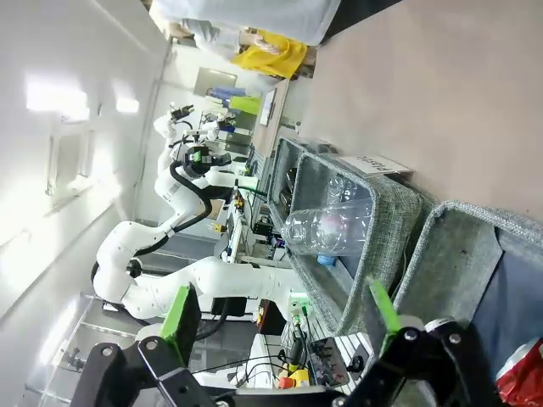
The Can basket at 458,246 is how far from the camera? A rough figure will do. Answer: 26 cm
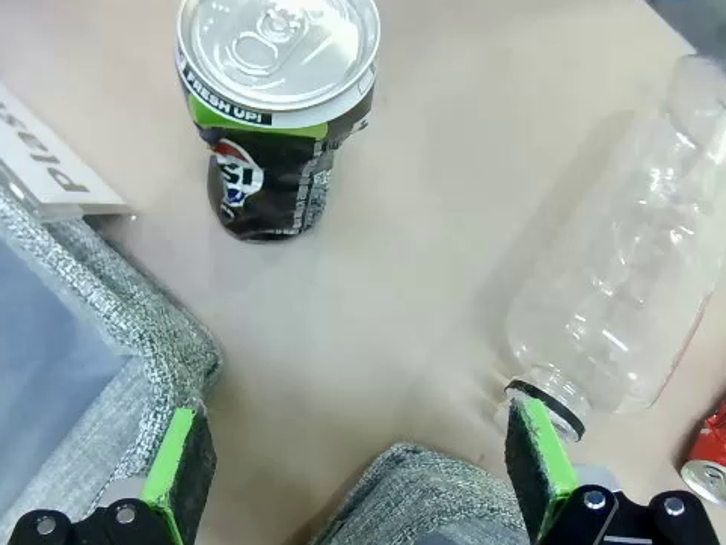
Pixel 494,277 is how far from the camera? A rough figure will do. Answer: 28 cm
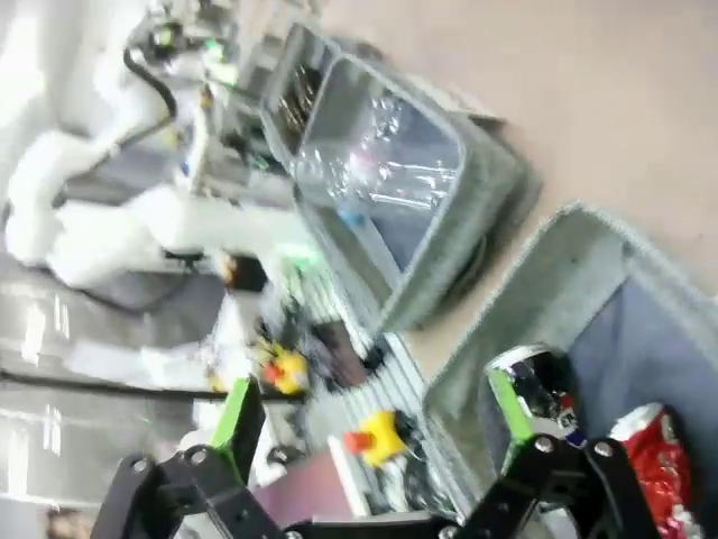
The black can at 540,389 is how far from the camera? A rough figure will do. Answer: 26 cm
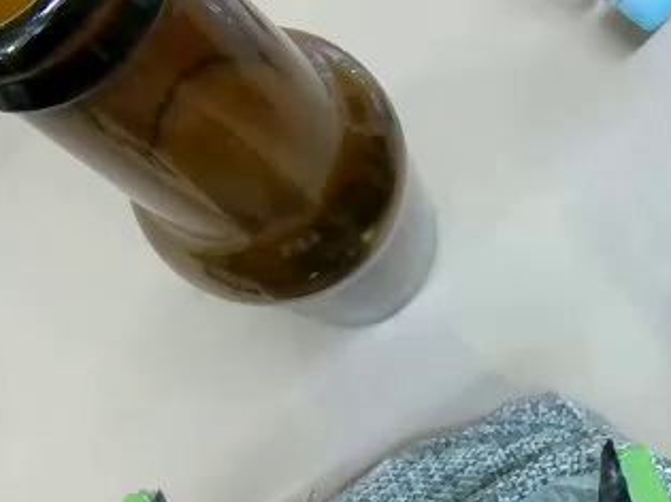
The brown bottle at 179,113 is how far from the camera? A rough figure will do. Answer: 11 cm
